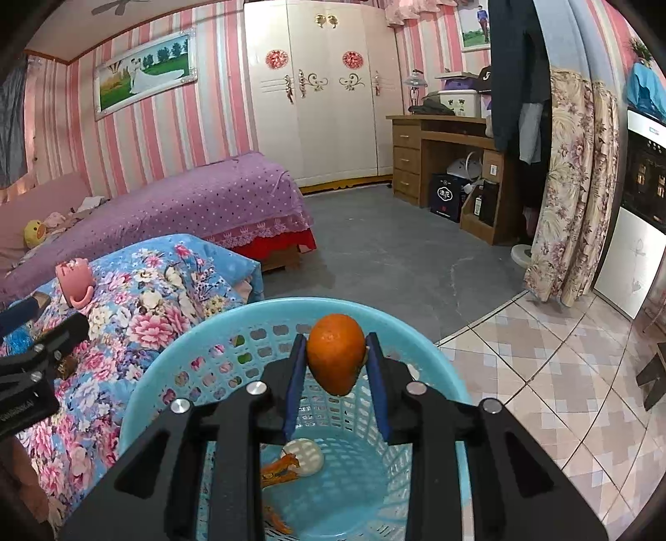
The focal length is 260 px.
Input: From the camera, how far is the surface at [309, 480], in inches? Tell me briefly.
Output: About 10.5 in.
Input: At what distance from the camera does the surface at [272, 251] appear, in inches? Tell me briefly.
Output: 44.1 in.
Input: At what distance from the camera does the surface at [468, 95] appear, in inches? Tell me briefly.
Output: About 51.7 in.
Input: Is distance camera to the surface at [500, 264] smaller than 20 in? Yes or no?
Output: no
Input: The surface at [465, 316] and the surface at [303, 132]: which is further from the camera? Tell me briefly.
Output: Farther: the surface at [303, 132]
